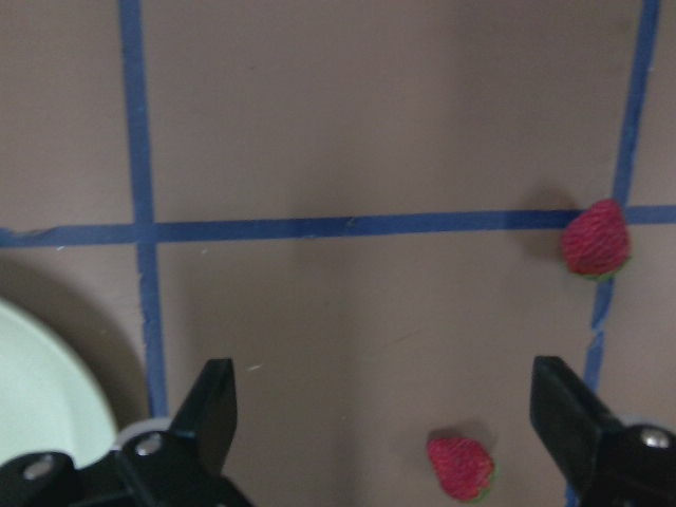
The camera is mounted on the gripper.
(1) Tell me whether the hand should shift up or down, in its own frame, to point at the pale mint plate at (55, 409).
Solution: The gripper should go down.
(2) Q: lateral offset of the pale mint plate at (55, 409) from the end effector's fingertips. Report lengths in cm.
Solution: 15.9 cm to the left, more or less.
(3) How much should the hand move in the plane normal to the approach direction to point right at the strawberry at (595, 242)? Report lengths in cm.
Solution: Move 10.2 cm to the right and 2.8 cm up.
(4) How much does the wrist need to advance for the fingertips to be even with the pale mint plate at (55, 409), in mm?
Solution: 74 mm more.
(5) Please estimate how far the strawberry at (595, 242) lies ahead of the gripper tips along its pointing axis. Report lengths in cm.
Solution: It's 8.0 cm.
